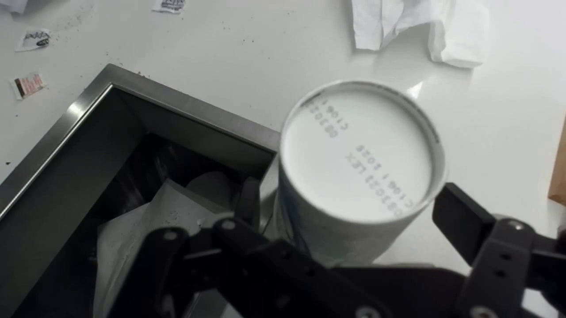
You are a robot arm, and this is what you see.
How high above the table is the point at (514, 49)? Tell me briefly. Its height is 0 cm.
